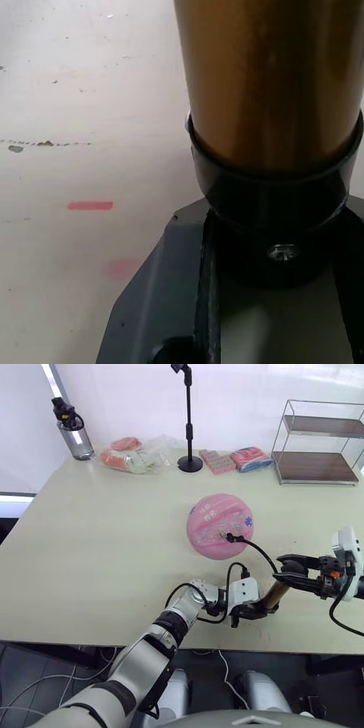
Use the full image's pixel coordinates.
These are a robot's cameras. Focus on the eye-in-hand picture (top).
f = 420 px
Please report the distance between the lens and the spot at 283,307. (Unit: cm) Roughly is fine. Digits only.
9

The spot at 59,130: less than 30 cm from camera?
yes

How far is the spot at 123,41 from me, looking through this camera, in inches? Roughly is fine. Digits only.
6

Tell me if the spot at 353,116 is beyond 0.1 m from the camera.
no

